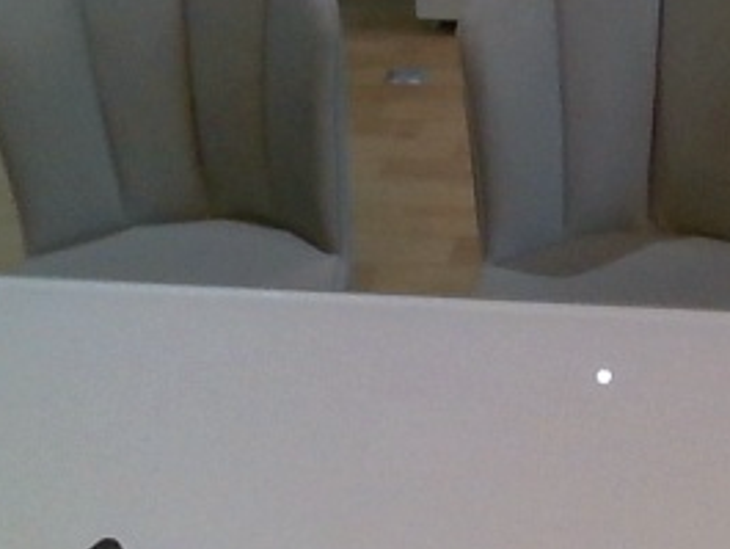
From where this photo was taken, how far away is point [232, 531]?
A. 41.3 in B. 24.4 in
B
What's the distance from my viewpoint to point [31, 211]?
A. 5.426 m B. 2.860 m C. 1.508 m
C
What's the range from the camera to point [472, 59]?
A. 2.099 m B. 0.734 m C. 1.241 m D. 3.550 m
C
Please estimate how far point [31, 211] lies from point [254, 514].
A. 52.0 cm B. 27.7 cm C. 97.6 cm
C
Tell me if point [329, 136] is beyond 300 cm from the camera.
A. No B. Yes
A
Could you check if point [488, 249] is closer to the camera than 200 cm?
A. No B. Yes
B
